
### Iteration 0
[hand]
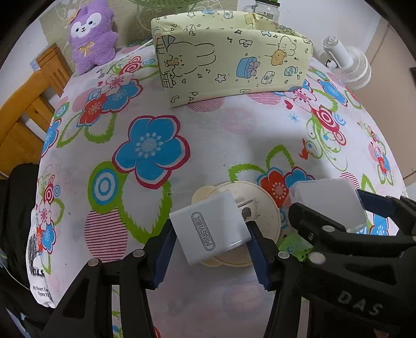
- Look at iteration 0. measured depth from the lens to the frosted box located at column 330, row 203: 4.0 inches

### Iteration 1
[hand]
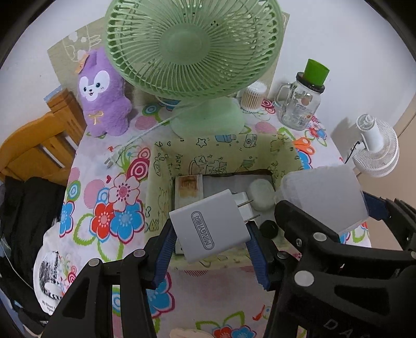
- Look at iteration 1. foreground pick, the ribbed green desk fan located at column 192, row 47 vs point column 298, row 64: the ribbed green desk fan located at column 192, row 47
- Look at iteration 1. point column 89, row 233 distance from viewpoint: 8.9 inches
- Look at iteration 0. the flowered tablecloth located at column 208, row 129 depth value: 6.7 inches
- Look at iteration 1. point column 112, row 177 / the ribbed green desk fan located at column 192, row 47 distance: 10.7 inches
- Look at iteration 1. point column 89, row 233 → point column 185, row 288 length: 8.0 inches
